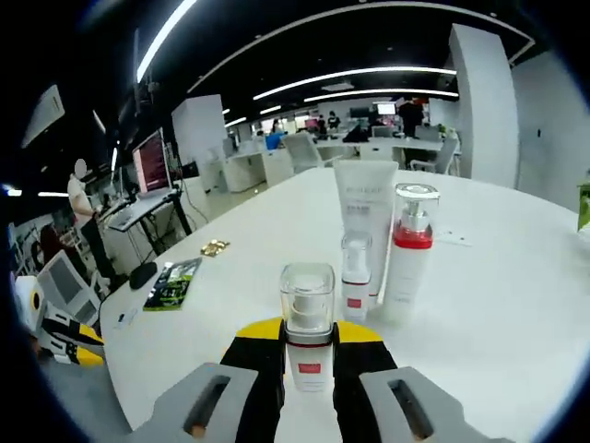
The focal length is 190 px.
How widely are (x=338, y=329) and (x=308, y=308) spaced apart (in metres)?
0.023

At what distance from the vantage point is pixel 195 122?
3.296m

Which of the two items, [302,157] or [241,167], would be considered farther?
[241,167]

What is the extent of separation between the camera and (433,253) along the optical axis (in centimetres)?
30.7

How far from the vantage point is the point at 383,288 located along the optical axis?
0.262 meters

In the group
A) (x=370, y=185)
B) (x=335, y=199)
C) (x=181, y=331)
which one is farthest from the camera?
(x=335, y=199)

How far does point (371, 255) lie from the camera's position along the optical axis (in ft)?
0.608

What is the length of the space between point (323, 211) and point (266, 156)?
249.2 cm

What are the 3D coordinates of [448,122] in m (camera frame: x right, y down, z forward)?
(3.617, -2.812, 3.444)

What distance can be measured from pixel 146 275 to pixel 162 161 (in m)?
0.401

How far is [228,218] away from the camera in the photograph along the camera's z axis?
1.971 ft

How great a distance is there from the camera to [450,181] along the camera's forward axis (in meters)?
0.647

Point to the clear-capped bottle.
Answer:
(307, 325)

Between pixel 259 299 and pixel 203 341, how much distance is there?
0.111 meters

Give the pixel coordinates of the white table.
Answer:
[516,323]

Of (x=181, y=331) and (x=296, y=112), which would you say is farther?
(x=296, y=112)

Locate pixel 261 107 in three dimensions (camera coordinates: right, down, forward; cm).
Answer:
(-138.1, -368.9, 483.3)

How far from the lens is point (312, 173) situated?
957mm

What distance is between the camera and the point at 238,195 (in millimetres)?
3377
